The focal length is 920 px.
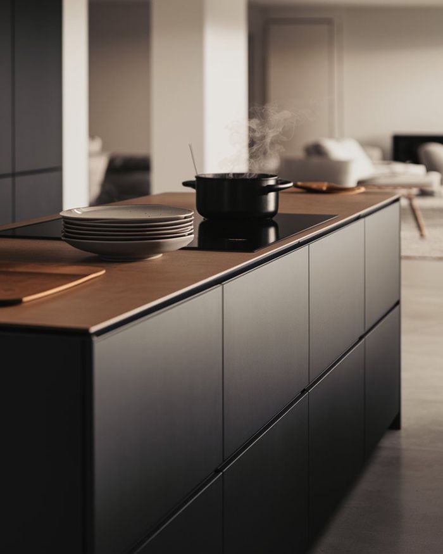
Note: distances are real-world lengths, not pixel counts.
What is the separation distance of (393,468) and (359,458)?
0.34 meters

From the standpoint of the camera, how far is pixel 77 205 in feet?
20.7

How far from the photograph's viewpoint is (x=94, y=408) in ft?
4.34

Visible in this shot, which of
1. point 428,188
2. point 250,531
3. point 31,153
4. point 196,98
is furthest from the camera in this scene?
point 428,188

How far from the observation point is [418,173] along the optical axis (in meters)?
12.7

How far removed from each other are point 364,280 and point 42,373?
5.99 feet

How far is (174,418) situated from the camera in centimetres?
160

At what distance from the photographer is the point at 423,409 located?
13.2ft

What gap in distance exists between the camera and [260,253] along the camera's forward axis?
2033 millimetres

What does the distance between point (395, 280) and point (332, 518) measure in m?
1.06

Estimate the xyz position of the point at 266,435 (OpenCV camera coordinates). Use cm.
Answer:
(10, 36, 209)

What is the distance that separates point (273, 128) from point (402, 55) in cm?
1245

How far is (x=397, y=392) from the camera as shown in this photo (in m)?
3.67

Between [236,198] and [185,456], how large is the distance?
37.9 inches

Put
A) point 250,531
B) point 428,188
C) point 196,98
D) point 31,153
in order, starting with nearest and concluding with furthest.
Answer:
point 250,531
point 31,153
point 196,98
point 428,188

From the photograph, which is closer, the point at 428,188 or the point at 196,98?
the point at 196,98

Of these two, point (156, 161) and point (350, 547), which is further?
point (156, 161)

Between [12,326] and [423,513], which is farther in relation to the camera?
[423,513]

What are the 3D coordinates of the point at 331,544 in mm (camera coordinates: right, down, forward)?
(322, 780, 2686)

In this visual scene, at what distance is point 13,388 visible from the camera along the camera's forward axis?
1349mm

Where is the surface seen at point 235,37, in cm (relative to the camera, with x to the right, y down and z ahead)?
(13, -222, 857)

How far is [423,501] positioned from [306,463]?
80 cm

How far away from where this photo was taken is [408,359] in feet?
16.0
